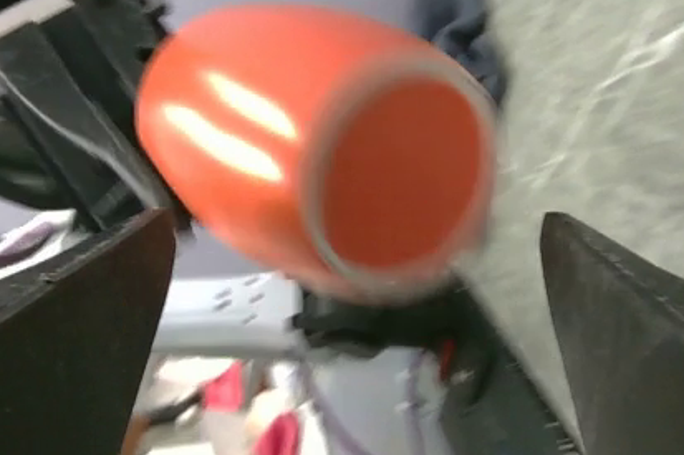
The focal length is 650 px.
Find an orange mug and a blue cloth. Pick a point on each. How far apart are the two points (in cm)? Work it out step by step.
Orange mug: pixel (315, 131), depth ≈ 13.7 cm
Blue cloth: pixel (451, 14), depth ≈ 70.9 cm
Difference across the image ≈ 16.7 cm
Depth difference = 70.9 - 13.7 = 57.2 cm
Total distance = √(difference across the image² + depth difference²) = √(16.7² + 57.2²) = 59.6 cm
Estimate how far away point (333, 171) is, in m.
0.140
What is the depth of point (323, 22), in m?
0.161
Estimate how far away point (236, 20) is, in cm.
17.7
